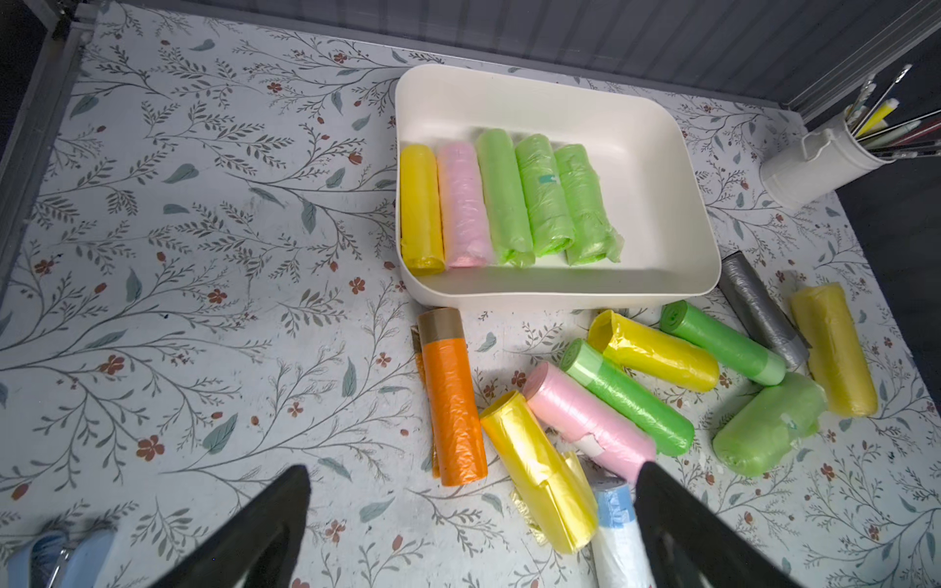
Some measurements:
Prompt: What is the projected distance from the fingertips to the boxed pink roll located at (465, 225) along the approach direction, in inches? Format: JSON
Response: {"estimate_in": 10.6}

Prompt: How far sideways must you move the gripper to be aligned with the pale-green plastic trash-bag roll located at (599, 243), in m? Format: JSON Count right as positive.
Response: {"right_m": 0.147}

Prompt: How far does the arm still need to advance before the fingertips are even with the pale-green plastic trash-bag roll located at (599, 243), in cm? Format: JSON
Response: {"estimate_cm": 29.3}

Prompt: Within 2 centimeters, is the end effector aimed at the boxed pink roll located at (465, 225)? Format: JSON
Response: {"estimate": true}

